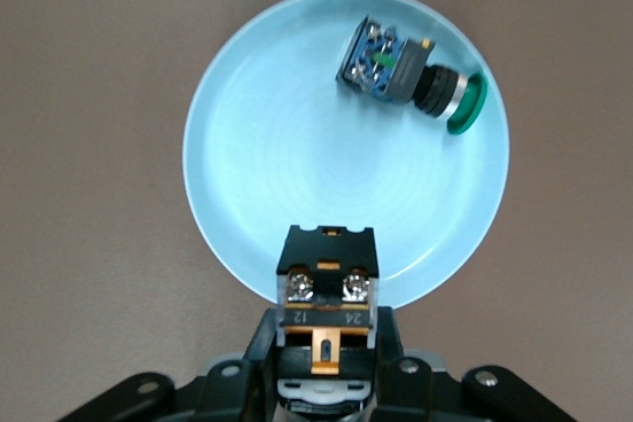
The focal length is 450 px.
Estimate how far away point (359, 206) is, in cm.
26.8
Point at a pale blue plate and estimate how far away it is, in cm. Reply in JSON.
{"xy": [287, 148], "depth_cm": 25.5}
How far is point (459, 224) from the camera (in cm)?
27.7
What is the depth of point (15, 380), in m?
0.24
